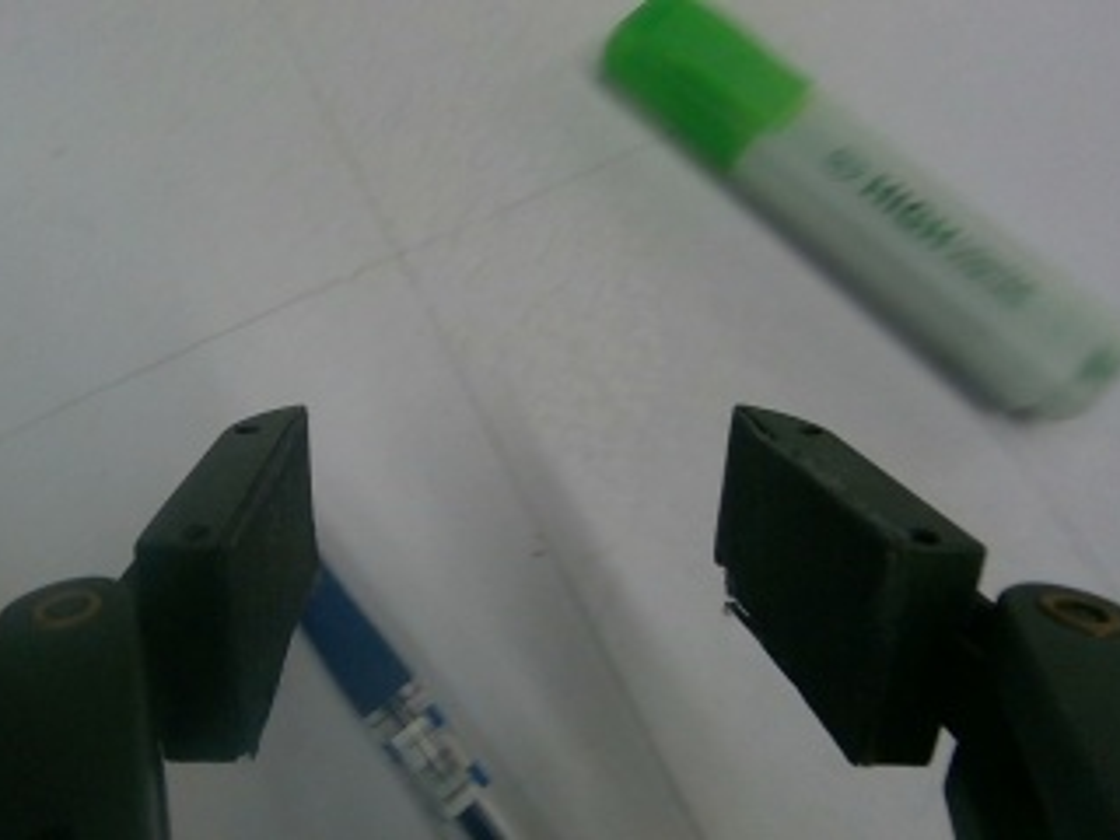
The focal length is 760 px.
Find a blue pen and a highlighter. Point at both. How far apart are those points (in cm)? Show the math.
Blue pen: at (397, 708), depth ≈ 13.3 cm
Highlighter: at (1009, 327), depth ≈ 14.4 cm
Gap across the image ≈ 13.5 cm
Depth gap = 14.4 - 13.3 = 1.1 cm
Straight-line distance = √(gap across the image² + depth gap²) = √(13.5² + 1.1²) = 13.5 cm
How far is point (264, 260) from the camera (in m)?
0.167
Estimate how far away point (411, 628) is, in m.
0.147
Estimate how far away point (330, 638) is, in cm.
13.6
